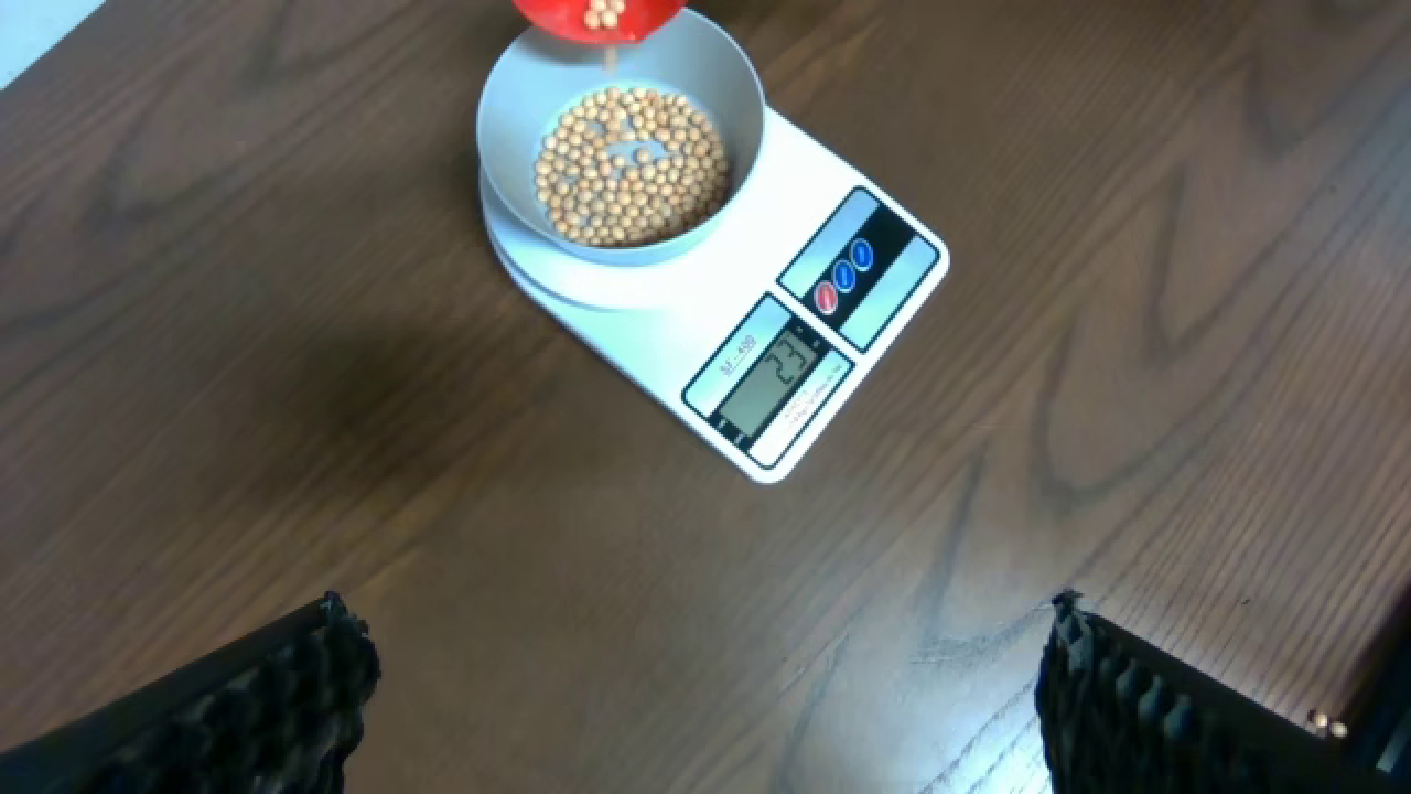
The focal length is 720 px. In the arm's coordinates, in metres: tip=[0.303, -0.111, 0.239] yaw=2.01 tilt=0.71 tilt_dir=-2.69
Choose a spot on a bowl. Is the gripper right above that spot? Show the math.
Bowl: pixel (688, 62)
Going straight down, the gripper lands at: (712, 601)
Error right in the picture ~ -0.013 m
Error up in the picture ~ 0.239 m
Picture right, in the arm's axes = (cos(yaw), sin(yaw)) = (cos(2.01), sin(2.01)) = (-0.425, 0.905)
Picture up, in the arm's axes = (-sin(yaw), cos(yaw)) = (-0.905, -0.425)
Move = error right * picture right + error up * picture up = -0.013 * (-0.425, 0.905) + 0.239 * (-0.905, -0.425) = (-0.211, -0.113) m
Goal = tip + move = (0.303, -0.111) + (-0.211, -0.113) = (0.092, -0.224) m
Distance to move = sqrt((-0.211)**2 + (-0.113)**2) = 0.239 m
Lined up (within 0.02 m)? 0.239 >= 0.02, so no
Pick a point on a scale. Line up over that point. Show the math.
Scale: pixel (752, 327)
Going straight down, the gripper lands at: (712, 601)
Error right in the picture ~ 0.017 m
Error up in the picture ~ 0.127 m
Picture right, in the arm's axes = (cos(yaw), sin(yaw)) = (cos(2.01), sin(2.01)) = (-0.425, 0.905)
Picture up, in the arm's axes = (-sin(yaw), cos(yaw)) = (-0.905, -0.425)
Move = error right * picture right + error up * picture up = 0.017 * (-0.425, 0.905) + 0.127 * (-0.905, -0.425) = (-0.122, -0.039) m
Goal = tip + move = (0.303, -0.111) + (-0.122, -0.039) = (0.181, -0.150) m
Distance to move = sqrt((-0.122)**2 + (-0.039)**2) = 0.128 m
Lined up to begin with (within 0.02 m)? 0.128 >= 0.02, so no
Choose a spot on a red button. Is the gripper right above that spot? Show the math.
Red button: pixel (825, 294)
Going straight down, the gripper lands at: (712, 601)
Error right in the picture ~ 0.053 m
Error up in the picture ~ 0.145 m
Picture right, in the arm's axes = (cos(yaw), sin(yaw)) = (cos(2.01), sin(2.01)) = (-0.425, 0.905)
Picture up, in the arm's axes = (-sin(yaw), cos(yaw)) = (-0.905, -0.425)
Move = error right * picture right + error up * picture up = 0.053 * (-0.425, 0.905) + 0.145 * (-0.905, -0.425) = (-0.154, -0.014) m
Goal = tip + move = (0.303, -0.111) + (-0.154, -0.014) = (0.149, -0.125) m
Distance to move = sqrt((-0.154)**2 + (-0.014)**2) = 0.155 m
Lined up (within 0.02 m)? 0.155 >= 0.02, so no
